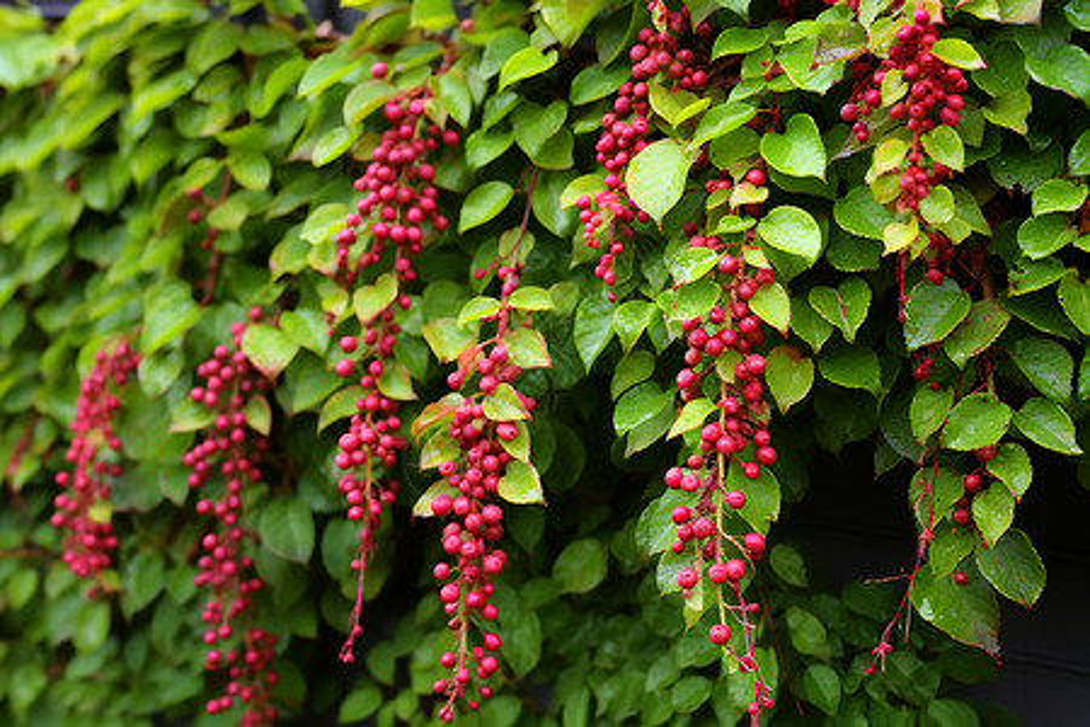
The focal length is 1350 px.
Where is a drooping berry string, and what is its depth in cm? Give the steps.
Pixel: (376, 340)
Opposite edges: (347, 660), (386, 69)
Span in the image = √((386 - 347)² + (660 - 69)²) = 592 px
Real span ≈ 36.3 cm
Distance = focal length × real span / span in the image = 1350 × 36.3 / 592 = 82.8 cm
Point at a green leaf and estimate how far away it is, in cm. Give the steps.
Pixel: (960, 607)
Opposite edges: (916, 575), (999, 648)
Span in the image = √((999 - 916)² + (648 - 575)²) = 111 px
Real span ≈ 5.8 cm
Distance = focal length × real span / span in the image = 1350 × 5.8 / 111 = 70.5 cm
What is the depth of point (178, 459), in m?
0.951
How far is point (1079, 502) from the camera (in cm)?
83.1
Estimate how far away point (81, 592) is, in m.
1.074
